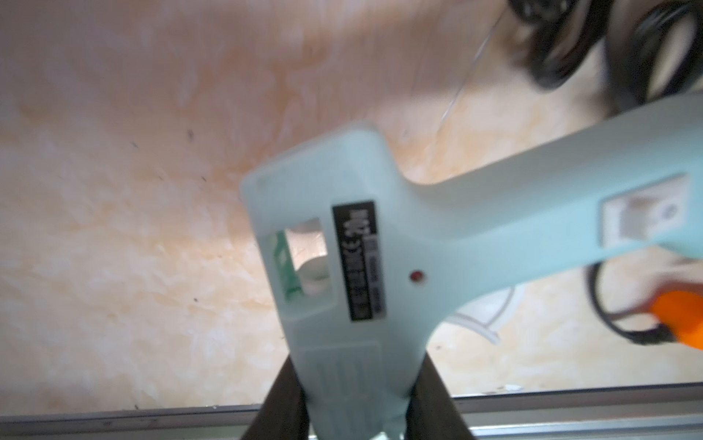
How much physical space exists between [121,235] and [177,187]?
0.05 m

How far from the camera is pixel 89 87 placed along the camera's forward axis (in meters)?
0.12

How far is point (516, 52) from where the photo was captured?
0.12 m

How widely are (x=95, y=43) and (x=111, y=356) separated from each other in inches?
7.31

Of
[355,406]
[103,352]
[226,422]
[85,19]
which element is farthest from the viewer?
[226,422]

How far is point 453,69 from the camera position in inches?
4.70

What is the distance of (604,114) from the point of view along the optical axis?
12.6cm

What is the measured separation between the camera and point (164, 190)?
0.14 metres

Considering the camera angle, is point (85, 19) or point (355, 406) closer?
point (355, 406)

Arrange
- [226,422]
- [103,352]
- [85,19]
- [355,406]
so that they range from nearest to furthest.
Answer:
[355,406] < [85,19] < [103,352] < [226,422]

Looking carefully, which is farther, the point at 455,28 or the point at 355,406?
the point at 455,28

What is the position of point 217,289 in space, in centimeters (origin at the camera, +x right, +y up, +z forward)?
(-8.8, -4.3, 15.8)

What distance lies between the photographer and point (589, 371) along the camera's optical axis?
18.0cm

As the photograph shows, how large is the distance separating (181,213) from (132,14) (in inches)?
3.52

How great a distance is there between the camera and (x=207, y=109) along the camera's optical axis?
0.12m

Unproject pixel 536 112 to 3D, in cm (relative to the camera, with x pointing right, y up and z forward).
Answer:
(9.2, 5.0, 12.5)

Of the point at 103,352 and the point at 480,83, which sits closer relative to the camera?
the point at 480,83

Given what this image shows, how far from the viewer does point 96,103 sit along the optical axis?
0.407 feet

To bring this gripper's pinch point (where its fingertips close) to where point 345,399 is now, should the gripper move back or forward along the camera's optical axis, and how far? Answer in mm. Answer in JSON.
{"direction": "back", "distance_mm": 31}

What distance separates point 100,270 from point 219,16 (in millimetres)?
158

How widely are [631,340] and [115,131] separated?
13.15 inches

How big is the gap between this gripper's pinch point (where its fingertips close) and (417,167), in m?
0.09

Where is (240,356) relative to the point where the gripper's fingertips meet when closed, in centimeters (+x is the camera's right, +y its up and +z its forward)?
(-8.2, -4.3, 8.1)

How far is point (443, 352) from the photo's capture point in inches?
6.91

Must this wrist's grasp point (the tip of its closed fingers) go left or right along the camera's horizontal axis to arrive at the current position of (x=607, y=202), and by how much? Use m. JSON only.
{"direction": "right", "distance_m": 0.049}

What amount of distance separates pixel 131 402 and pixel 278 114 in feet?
0.77

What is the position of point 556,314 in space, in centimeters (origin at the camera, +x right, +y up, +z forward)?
(13.4, -6.0, 16.5)
